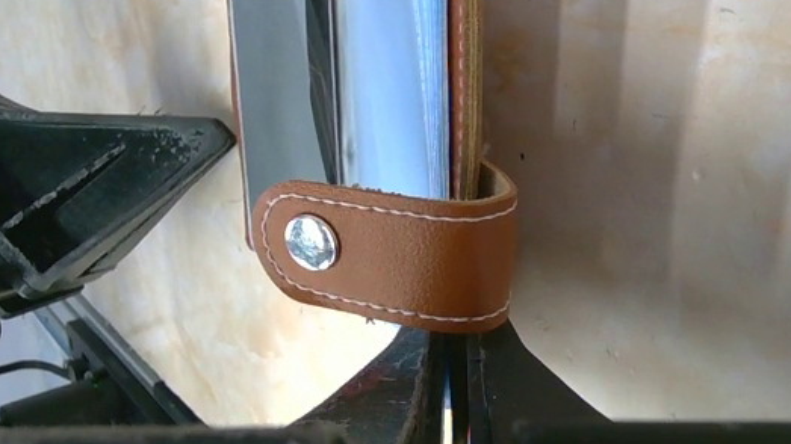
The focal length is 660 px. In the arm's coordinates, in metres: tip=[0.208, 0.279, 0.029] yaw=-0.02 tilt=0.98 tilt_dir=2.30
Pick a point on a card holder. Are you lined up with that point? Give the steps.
Card holder: pixel (386, 255)
Going straight down, the gripper lands at: (517, 283)
Offset right in the image: about 0.025 m, after correcting for the viewing angle (in raw pixels, the point is left of the landing spot)
Offset up in the image: about 0.023 m
Image right, in the arm's axes = (cos(yaw), sin(yaw)) = (cos(-0.02), sin(-0.02)) = (1.000, -0.020)
Image up, in the arm's axes = (-sin(yaw), cos(yaw)) = (0.020, 1.000)
Move = offset right * image right + offset up * image up = 0.025 * (1.000, -0.020) + 0.023 * (0.020, 1.000) = (0.025, 0.022) m
Goal = tip + move = (0.208, 0.279) + (0.025, 0.022) = (0.233, 0.301) m
Distance to move = sqrt(0.025^2 + 0.022^2) = 0.033 m
Lined up (within 0.02 m)? 0.033 >= 0.02, so no
